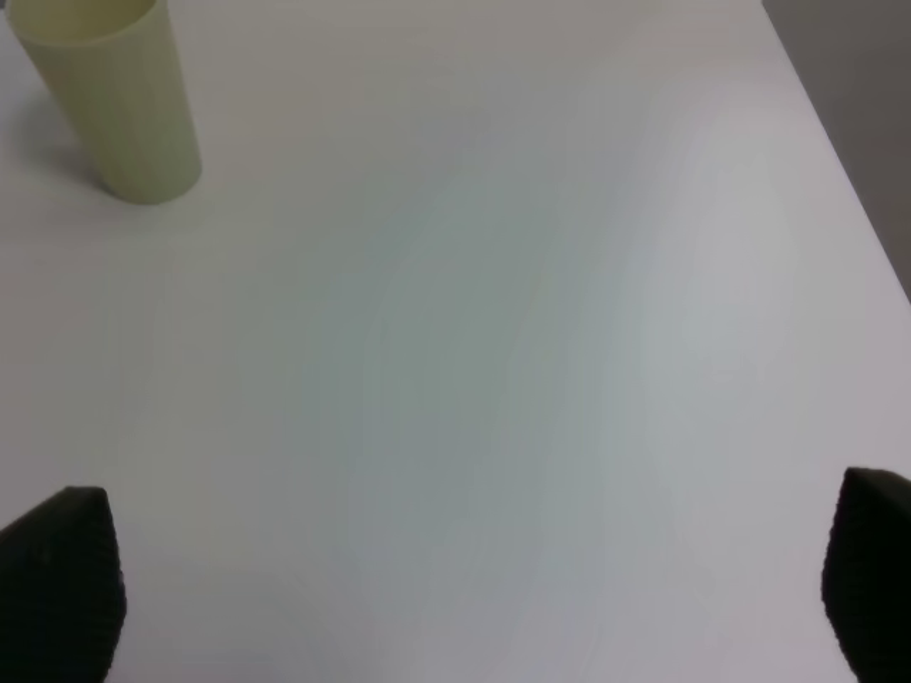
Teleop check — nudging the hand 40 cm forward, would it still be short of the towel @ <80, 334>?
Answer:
I don't see the towel anywhere in the frame.
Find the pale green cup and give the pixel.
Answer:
<116, 100>
